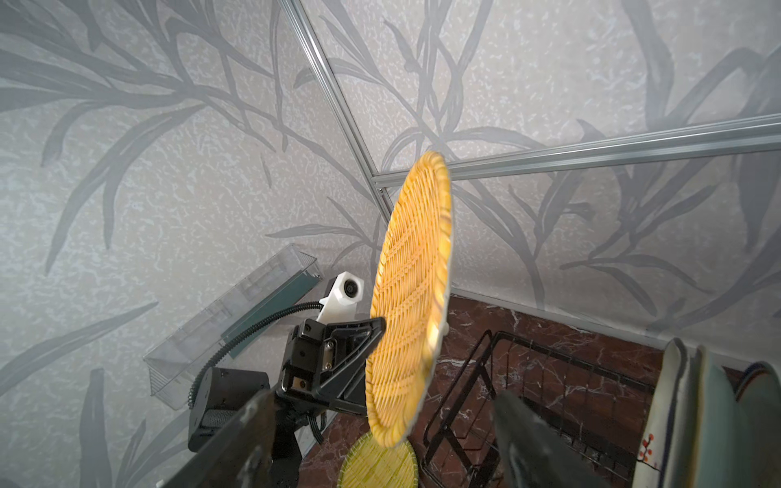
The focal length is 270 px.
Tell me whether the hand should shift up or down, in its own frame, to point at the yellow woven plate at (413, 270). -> down
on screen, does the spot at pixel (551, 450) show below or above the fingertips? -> below
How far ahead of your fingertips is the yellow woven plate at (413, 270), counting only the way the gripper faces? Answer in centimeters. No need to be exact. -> 12
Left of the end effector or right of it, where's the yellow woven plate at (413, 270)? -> right
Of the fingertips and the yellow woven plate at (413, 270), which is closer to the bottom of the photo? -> the fingertips
